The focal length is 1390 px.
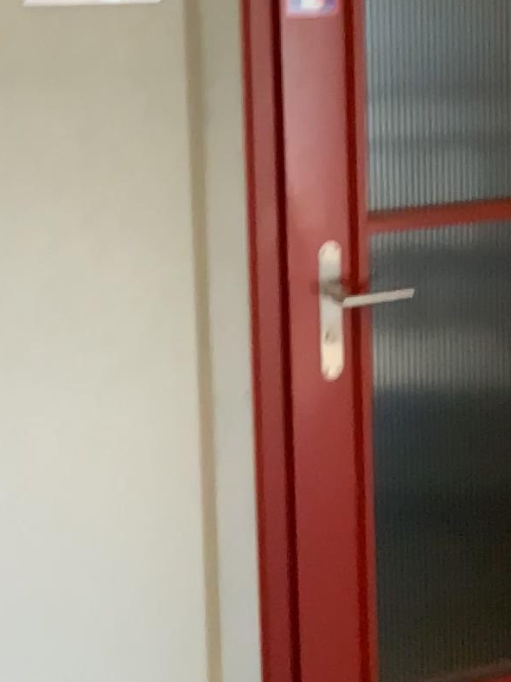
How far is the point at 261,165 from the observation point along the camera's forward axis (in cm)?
227

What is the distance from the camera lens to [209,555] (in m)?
2.34

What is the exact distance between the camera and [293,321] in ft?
7.76

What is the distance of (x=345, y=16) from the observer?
7.34ft

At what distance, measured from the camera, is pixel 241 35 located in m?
2.17

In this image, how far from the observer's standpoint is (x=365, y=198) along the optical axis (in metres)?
2.59

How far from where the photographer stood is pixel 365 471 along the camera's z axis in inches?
95.9

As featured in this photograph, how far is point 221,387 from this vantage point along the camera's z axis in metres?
2.29

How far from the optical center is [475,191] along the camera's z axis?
109 inches
